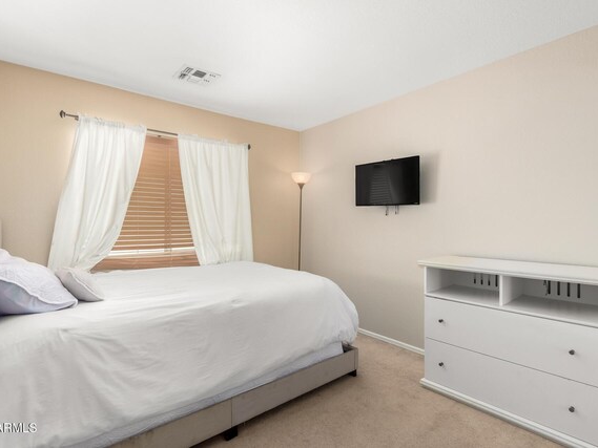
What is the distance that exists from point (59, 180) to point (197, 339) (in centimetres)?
208

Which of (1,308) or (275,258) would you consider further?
(275,258)

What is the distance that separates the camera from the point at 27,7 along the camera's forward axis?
1935 millimetres

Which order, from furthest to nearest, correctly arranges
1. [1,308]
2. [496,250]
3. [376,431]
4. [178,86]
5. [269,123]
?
1. [269,123]
2. [178,86]
3. [496,250]
4. [376,431]
5. [1,308]

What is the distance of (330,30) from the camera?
6.99 feet

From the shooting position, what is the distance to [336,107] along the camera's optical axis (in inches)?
140

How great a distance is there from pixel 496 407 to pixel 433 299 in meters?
0.75

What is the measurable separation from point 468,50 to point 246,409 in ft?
9.50

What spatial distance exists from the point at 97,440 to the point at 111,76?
275 cm

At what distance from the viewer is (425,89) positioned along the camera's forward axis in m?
3.00

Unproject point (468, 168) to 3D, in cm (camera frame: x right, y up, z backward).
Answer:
(143, 47, -271)

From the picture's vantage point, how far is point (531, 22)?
2.05m

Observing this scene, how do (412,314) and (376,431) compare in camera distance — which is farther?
(412,314)

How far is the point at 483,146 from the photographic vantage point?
261cm

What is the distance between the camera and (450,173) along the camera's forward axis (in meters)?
2.83

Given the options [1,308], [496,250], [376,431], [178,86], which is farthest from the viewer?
[178,86]

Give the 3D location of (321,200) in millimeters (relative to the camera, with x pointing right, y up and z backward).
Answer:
(287, 299, -4137)

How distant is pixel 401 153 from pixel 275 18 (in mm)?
1770

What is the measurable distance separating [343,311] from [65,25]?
2.76m

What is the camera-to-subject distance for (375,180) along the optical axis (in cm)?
330

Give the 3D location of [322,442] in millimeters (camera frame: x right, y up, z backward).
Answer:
(132, -1247, -1823)

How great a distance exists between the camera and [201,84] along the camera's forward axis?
2976 millimetres

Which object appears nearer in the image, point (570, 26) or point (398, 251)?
point (570, 26)
